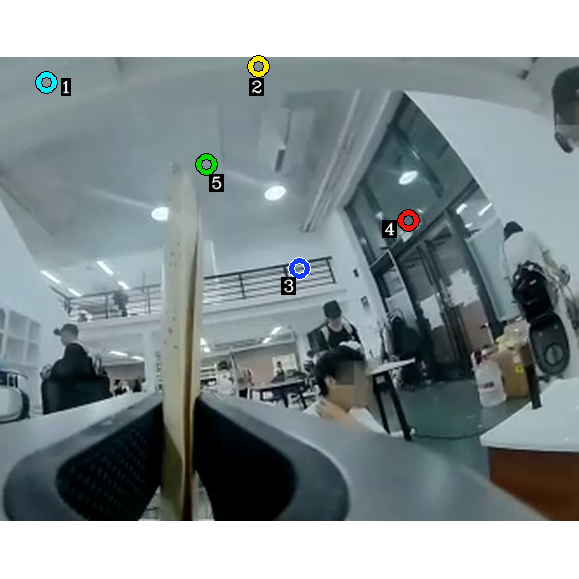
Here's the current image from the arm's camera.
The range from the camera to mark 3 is 24.1 ft.
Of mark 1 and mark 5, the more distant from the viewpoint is mark 5.
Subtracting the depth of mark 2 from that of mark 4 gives 12.6 ft.
